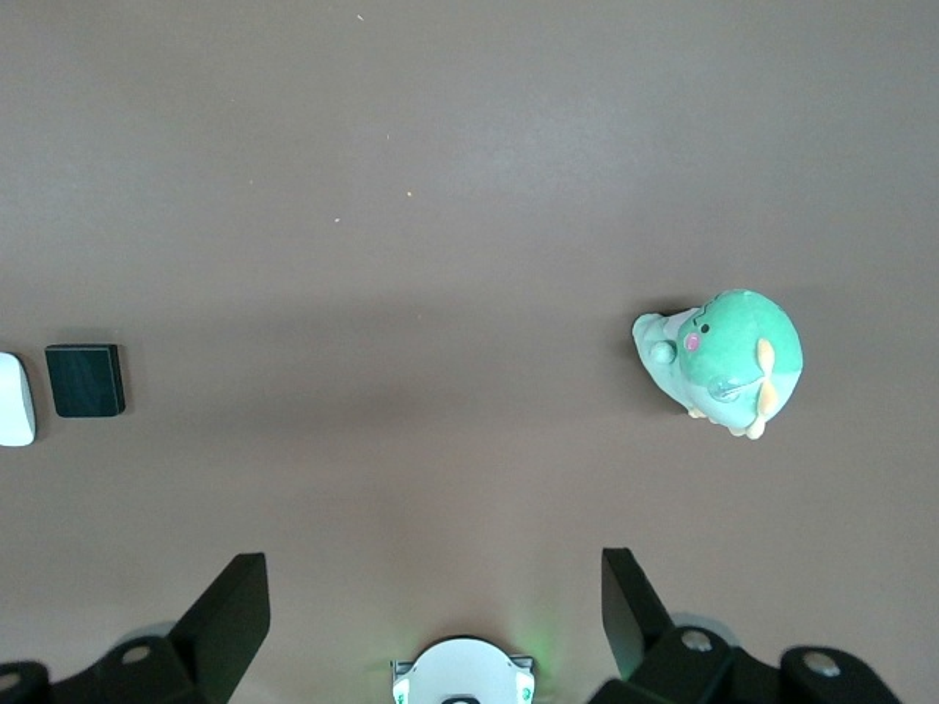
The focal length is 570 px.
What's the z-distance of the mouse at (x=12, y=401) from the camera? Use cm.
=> 64.0
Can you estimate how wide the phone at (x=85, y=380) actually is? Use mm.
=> 79
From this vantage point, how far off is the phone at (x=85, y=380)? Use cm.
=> 63.4
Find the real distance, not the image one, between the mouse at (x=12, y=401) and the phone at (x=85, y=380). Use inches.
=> 3.6
